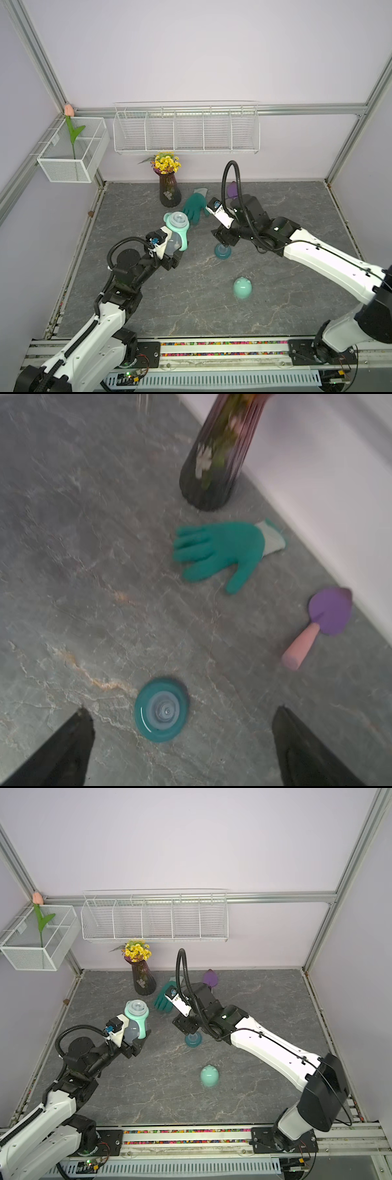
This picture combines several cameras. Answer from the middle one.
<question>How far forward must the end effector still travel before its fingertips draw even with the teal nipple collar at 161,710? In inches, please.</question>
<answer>Close to 5.0 inches.</answer>
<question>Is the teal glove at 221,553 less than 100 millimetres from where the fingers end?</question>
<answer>no</answer>
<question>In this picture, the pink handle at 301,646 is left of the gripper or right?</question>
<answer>The answer is right.</answer>
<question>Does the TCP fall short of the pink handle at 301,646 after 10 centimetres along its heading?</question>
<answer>yes</answer>
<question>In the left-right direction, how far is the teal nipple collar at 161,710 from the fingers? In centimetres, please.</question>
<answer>From here, 2.5 centimetres to the left.</answer>
